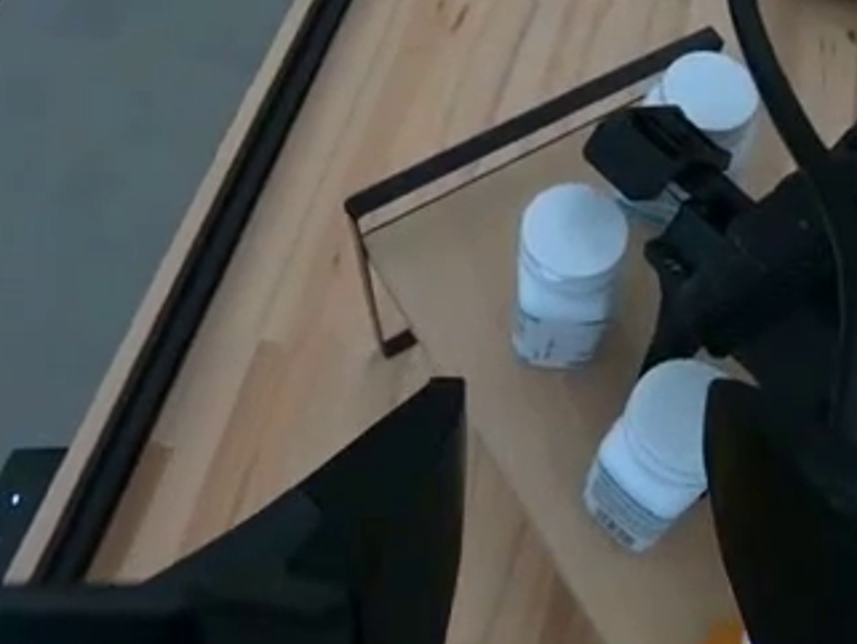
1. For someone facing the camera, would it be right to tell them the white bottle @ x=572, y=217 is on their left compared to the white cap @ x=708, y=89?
no
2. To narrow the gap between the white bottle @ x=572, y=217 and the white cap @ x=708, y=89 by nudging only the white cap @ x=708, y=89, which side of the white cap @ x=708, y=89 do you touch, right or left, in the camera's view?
right
